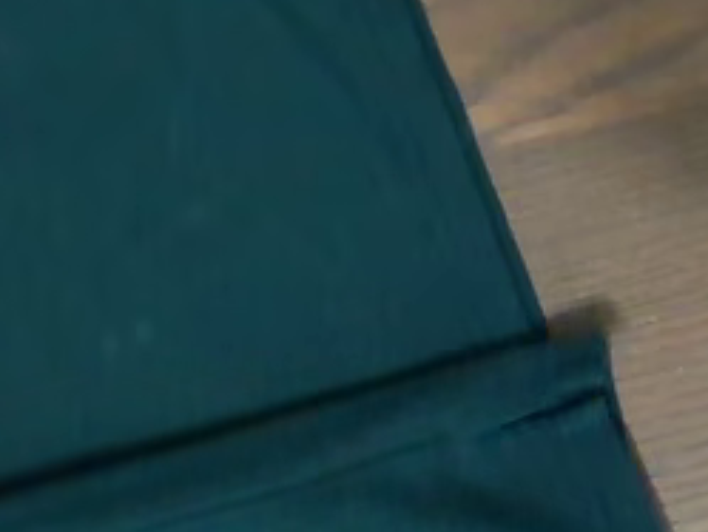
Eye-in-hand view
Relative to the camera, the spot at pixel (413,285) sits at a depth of 31.1 cm.
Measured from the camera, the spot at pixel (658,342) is 28.9 cm away.
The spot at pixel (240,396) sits 31.9 cm from the camera.
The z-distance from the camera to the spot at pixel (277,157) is 32.8 cm.
